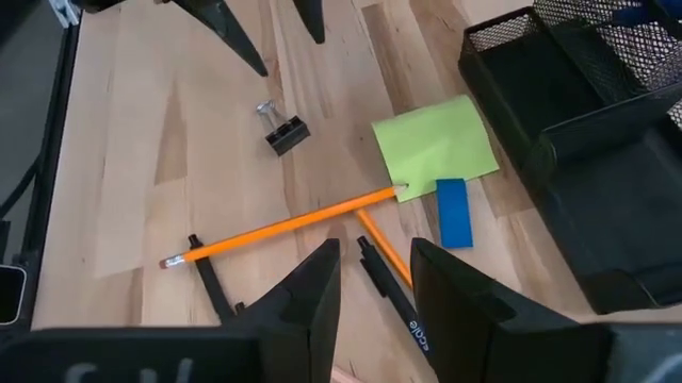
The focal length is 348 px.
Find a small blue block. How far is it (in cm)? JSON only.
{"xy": [453, 213], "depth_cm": 23.4}
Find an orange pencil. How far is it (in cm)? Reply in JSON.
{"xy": [288, 226], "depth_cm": 24.8}
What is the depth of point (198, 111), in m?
0.318
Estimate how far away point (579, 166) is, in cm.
23.5
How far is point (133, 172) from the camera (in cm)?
30.4
